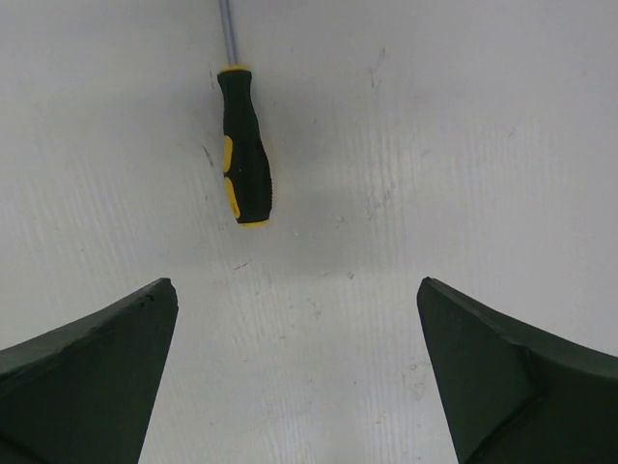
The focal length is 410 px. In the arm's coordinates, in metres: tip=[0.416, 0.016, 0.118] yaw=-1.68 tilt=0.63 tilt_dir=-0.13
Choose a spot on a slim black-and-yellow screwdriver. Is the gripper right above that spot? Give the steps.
Slim black-and-yellow screwdriver: at (248, 183)
Going straight down, the gripper lands at: (297, 222)
Error right in the image ≈ -0.026 m
Error up in the image ≈ 0.027 m
Image right, in the arm's axes = (cos(yaw), sin(yaw)) = (cos(-1.68), sin(-1.68)) = (-0.109, -0.994)
Image up, in the arm's axes = (-sin(yaw), cos(yaw)) = (0.994, -0.109)
Move = error right * image right + error up * image up = -0.026 * (-0.109, -0.994) + 0.027 * (0.994, -0.109) = (0.030, 0.023) m
Goal = tip + move = (0.416, 0.016) + (0.030, 0.023) = (0.446, 0.039) m
Length of the move = sqrt(0.030^2 + 0.023^2) = 0.038 m
Lined up (within 0.02 m)? 0.038 >= 0.02, so no
